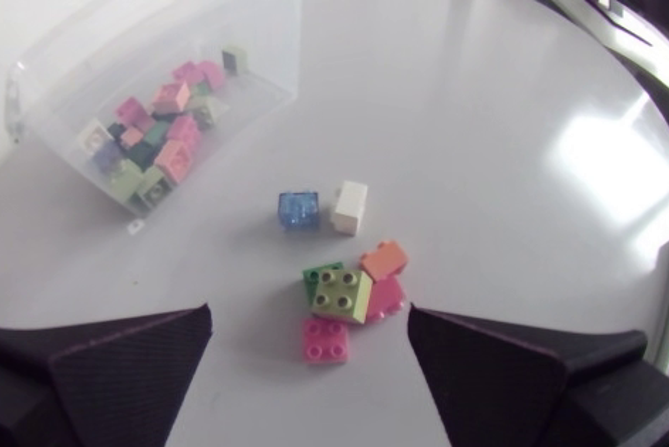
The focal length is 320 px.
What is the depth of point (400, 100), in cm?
34.4
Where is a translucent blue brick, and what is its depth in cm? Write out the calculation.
Location: (298, 205)
Opposite edges: (278, 212), (317, 210)
Size in pixels = √((317 − 278)² + (212 − 210)²) = 39 px
Physical size ≈ 3.2 cm
Distance from the camera = focal length × physical size ÷ size in pixels = 320 × 3.2 ÷ 39 = 26.3 cm
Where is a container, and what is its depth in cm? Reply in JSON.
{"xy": [197, 57], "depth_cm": 21.3}
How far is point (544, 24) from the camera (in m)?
0.459
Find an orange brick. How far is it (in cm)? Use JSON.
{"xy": [383, 263], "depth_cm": 22.7}
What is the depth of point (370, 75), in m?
0.367
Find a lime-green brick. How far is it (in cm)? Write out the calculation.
Location: (345, 284)
Opposite edges: (316, 289), (369, 298)
Size in pixels = √((369 − 316)² + (298 − 289)²) = 54 px
Physical size ≈ 3.6 cm
Distance from the camera = focal length × physical size ÷ size in pixels = 320 × 3.6 ÷ 54 = 21.3 cm
